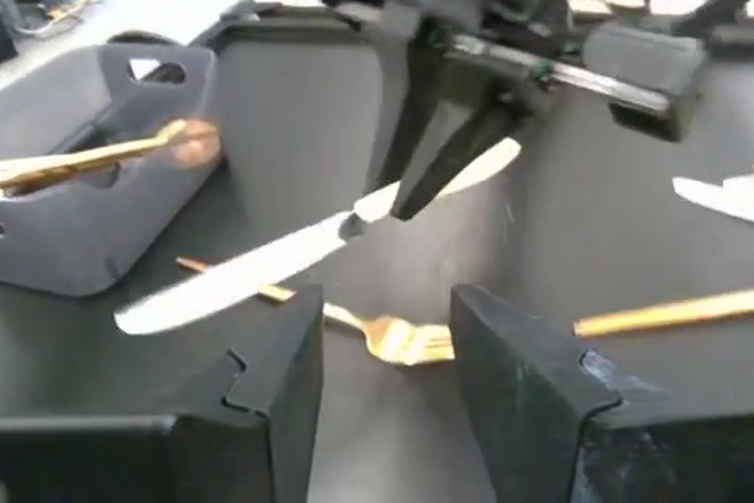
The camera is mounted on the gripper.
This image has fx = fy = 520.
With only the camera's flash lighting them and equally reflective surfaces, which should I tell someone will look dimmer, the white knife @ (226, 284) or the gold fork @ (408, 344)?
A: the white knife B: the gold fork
B
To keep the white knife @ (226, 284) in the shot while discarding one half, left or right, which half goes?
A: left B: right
B
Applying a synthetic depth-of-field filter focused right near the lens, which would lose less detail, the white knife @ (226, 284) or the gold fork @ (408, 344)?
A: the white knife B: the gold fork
A
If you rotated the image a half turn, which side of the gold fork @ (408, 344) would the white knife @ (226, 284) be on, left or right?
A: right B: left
A
